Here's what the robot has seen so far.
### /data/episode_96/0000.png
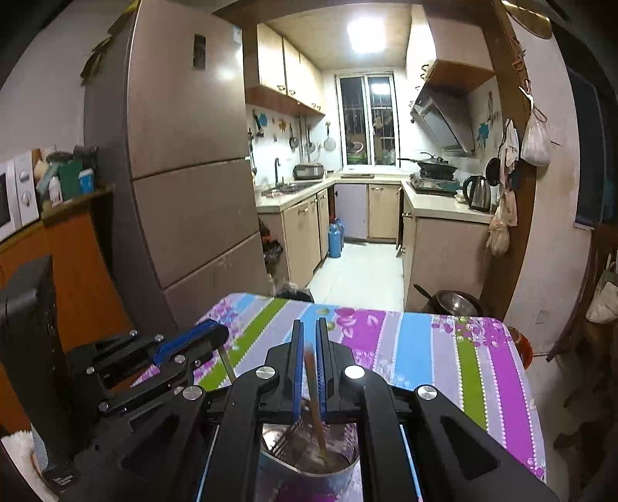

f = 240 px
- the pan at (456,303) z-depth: 47.6 inches
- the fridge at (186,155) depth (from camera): 25.5 inches
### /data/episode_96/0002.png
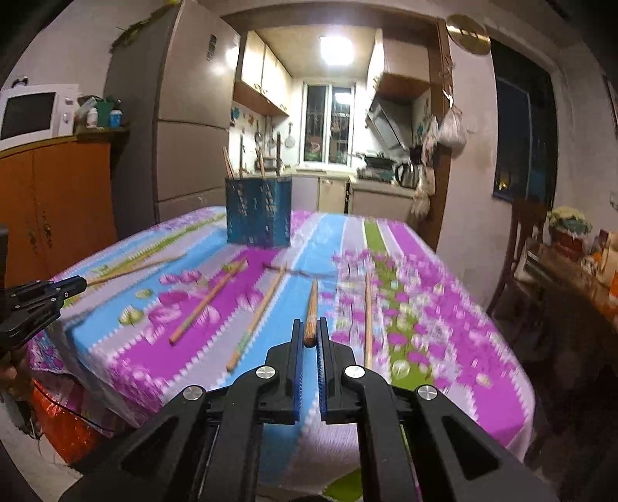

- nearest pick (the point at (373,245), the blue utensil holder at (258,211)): the blue utensil holder at (258,211)
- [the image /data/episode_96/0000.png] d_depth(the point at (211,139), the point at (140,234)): 6.3 inches
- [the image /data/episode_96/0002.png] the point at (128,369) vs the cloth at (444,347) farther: the cloth at (444,347)
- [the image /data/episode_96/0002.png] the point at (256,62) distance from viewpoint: 64.6 inches
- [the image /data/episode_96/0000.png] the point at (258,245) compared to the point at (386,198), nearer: the point at (258,245)
